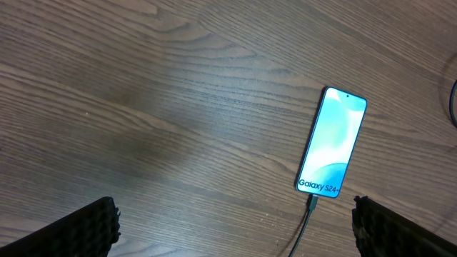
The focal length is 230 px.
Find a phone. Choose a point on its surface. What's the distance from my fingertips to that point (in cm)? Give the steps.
Where the fingertips would meet: pixel (226, 211), depth ~ 9.5 cm
Phone: pixel (341, 110), depth ~ 33.6 cm
Ahead = object depth - fingertip depth = 33.6 - 9.5 = 24.1 cm
Right of the fingertips ~ 16.5 cm
Down from the fingertips ~ -6.1 cm
Straight-line distance = sqrt(ahead**2 + right**2 + down**2) = sqrt(24.1**2 + 16.5**2 + (-6.1)**2) = 29.8 cm
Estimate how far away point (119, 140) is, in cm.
28.0
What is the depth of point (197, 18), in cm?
28.3
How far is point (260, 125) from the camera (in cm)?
31.9
